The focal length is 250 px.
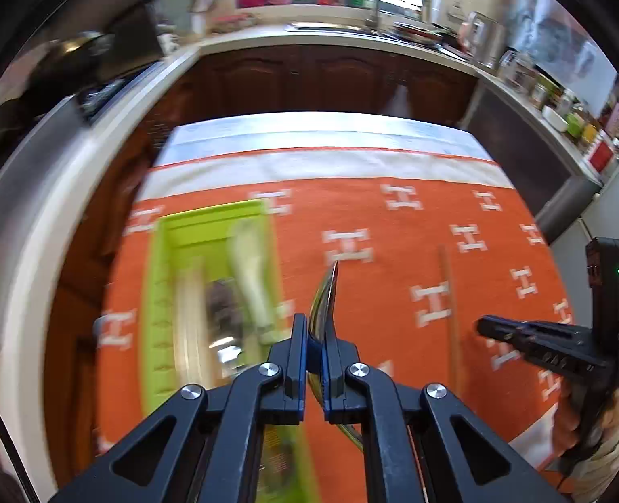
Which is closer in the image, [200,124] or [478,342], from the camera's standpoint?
[478,342]

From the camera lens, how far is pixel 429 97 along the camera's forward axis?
800 mm

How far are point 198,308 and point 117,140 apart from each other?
12.38 inches

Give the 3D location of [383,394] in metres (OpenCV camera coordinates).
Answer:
(0.023, 0.043, 0.064)

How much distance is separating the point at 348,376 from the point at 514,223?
0.418 m

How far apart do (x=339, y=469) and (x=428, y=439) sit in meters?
0.165

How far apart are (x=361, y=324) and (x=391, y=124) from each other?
1.320ft

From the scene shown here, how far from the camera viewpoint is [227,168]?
331 millimetres

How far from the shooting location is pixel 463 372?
0.197m

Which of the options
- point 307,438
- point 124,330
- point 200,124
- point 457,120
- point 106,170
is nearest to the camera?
point 307,438

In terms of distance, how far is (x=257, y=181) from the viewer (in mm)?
318

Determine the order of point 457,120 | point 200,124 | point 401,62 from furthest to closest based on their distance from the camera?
point 457,120 → point 401,62 → point 200,124

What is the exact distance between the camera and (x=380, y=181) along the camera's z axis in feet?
1.075

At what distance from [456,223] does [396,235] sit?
10.3 cm

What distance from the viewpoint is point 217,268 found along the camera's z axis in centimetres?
24.6

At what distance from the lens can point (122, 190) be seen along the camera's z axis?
34.1 cm

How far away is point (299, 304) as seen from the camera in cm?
23.3

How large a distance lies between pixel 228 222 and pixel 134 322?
6.00 inches

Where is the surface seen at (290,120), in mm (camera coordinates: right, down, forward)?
(-35, -244, 416)

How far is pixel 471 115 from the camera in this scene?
30.88 inches

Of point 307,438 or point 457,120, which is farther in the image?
point 457,120

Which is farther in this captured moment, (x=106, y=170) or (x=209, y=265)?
(x=106, y=170)

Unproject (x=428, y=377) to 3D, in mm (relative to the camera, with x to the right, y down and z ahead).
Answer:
(114, 120, 196)
